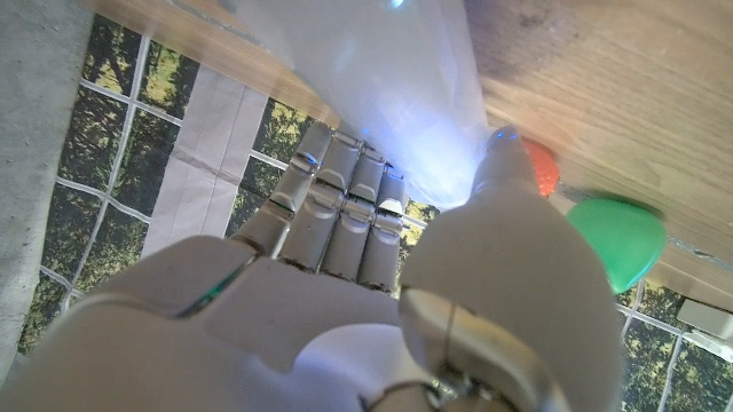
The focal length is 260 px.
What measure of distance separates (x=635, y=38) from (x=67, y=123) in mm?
864

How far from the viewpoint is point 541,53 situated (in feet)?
0.362

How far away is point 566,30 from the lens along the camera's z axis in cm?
9.5

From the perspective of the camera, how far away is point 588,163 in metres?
0.181

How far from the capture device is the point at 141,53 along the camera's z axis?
0.524 meters

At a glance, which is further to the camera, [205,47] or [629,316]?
[629,316]

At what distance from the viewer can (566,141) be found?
167mm

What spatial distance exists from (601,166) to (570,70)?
102 mm

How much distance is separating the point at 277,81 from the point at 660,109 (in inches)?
14.97

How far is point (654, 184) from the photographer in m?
0.170

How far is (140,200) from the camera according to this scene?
538 millimetres

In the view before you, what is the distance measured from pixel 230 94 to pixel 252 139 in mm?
93

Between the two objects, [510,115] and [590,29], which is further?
[510,115]

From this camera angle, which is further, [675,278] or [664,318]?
[664,318]

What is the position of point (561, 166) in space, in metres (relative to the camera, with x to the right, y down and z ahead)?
(0.152, -0.036, 0.205)

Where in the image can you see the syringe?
(378, 80)

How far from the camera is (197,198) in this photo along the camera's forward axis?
0.531 meters

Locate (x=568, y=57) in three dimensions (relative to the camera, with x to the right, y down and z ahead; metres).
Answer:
(0.082, -0.061, 0.106)
